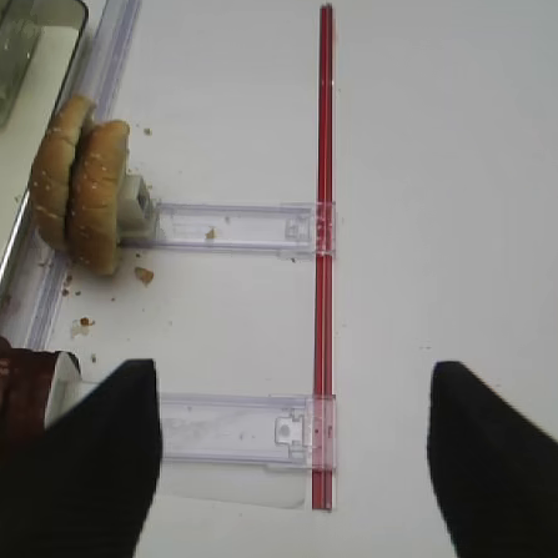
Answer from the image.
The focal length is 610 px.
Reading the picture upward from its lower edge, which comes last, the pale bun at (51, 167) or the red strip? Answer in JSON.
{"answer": "the pale bun"}
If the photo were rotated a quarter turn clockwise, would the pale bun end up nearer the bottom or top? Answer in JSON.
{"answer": "top"}
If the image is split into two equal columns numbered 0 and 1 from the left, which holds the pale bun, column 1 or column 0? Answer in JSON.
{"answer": "column 0"}
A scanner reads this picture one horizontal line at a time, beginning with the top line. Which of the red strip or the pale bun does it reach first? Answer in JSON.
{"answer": "the pale bun"}
